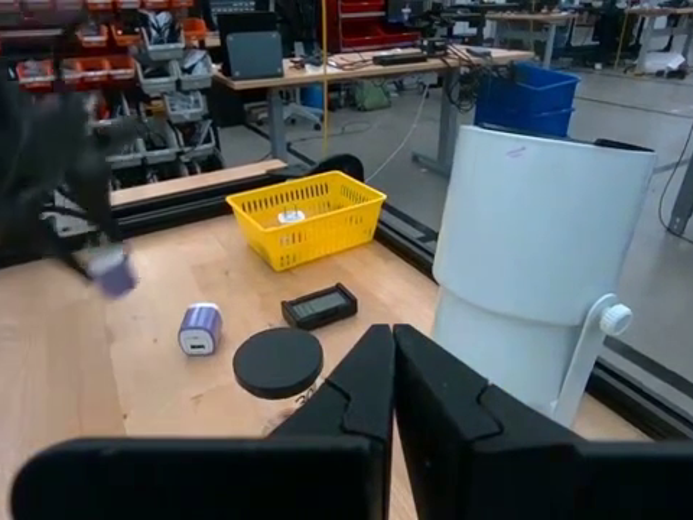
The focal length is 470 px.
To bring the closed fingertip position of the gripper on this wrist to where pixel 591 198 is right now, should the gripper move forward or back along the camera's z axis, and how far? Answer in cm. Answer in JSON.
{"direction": "forward", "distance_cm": 11.8}

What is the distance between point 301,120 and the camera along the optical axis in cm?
384.9

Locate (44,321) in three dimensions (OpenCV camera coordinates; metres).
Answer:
(-0.286, 0.058, 0.438)

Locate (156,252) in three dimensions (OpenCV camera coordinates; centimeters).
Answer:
(-22.5, -0.9, 55.3)

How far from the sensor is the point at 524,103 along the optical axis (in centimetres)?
273.1

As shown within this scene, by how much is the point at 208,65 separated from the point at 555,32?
4.273m

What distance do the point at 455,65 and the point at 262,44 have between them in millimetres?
1055

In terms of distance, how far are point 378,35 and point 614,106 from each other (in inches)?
81.97

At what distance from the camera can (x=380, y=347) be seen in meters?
0.090

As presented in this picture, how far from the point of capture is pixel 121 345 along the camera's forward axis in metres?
0.406

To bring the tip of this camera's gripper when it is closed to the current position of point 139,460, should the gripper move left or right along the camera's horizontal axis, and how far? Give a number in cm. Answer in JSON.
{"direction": "left", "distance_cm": 2.6}

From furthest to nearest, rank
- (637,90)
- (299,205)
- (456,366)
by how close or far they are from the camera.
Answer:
(637,90) → (299,205) → (456,366)

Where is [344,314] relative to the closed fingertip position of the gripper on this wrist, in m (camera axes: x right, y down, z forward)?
(-0.012, 0.030, 0.318)

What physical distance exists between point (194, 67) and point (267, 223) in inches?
67.91

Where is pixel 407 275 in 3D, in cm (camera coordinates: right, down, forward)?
(6.4, 1.6, 49.3)

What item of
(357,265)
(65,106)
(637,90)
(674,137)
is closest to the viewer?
(65,106)

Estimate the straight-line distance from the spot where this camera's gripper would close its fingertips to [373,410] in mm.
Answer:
44

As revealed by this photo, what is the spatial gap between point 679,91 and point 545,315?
5.238 metres

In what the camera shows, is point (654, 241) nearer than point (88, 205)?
No

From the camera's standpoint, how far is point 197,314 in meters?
0.390

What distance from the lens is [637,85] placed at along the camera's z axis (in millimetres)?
4597

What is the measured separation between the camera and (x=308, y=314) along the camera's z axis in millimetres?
415

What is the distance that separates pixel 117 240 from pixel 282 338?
218 millimetres

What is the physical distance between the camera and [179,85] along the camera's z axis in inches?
77.08

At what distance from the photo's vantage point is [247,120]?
12.194ft

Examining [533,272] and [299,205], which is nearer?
[533,272]
